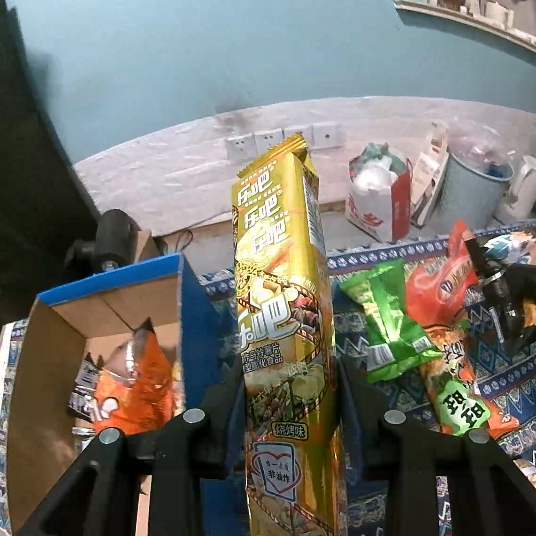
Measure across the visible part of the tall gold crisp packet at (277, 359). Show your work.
Real size ~ 3.3 cm
Opposite edges: (242, 361), (330, 356)
Apparent size = sqrt((330 - 242)**2 + (361 - 356)**2) = 88 px
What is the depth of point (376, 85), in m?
0.65
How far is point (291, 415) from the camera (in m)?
0.09
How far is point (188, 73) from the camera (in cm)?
55.5
